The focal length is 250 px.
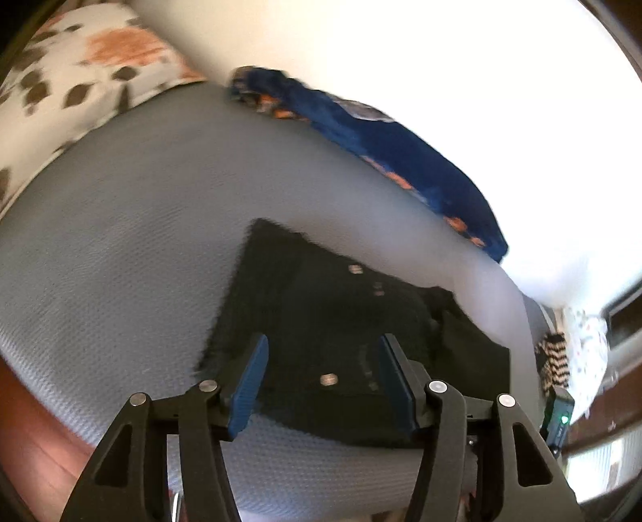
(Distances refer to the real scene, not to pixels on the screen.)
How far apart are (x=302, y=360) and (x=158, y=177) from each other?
0.265 meters

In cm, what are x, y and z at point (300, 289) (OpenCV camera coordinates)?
(-1.8, 2.5, 22.0)

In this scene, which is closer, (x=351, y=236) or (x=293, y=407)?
(x=293, y=407)

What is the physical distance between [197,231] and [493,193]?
71.0cm

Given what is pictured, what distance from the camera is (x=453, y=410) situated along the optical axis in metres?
0.061

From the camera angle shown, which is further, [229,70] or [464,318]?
[229,70]

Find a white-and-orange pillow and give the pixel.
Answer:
[78,67]

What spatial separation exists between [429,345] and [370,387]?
12.1cm

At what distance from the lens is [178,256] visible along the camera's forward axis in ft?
0.700

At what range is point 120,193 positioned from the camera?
20.9cm

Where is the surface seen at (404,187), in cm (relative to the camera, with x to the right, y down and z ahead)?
(18.7, -16.6, 52.4)

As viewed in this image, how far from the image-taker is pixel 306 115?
17.63 inches

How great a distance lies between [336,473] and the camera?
0.542 ft

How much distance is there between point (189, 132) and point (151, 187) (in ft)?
0.461

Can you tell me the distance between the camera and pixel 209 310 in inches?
7.98

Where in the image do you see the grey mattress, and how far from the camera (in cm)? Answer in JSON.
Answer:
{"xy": [118, 241], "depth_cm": 18.5}

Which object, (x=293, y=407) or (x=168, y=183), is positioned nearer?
(x=293, y=407)

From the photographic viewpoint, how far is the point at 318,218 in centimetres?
33.9

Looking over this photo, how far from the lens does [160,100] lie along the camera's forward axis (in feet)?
1.054
